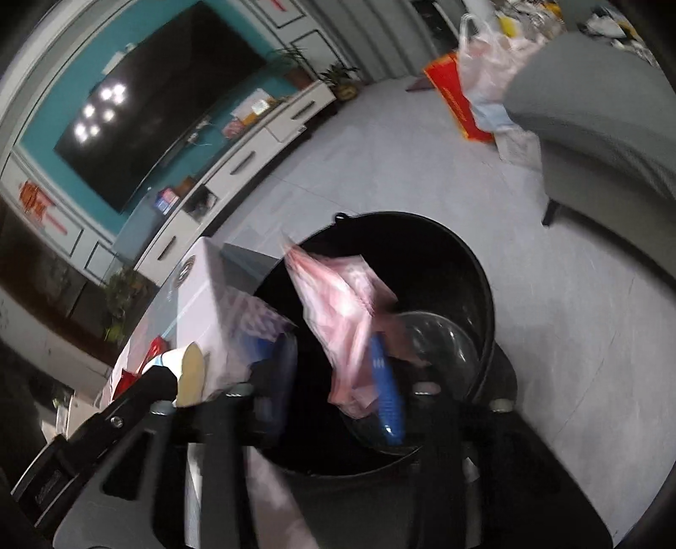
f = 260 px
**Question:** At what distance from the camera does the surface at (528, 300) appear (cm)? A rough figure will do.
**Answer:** Close to 46 cm.

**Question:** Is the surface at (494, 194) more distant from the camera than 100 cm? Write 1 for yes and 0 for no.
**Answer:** 0

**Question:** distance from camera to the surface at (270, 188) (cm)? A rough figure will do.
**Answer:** About 166 cm.

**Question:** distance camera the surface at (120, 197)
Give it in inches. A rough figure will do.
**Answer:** Approximately 57 in.

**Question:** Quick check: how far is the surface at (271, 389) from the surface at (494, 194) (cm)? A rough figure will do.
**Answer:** The distance is about 82 cm.

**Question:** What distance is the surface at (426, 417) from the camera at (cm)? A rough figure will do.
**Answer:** It's about 6 cm away.

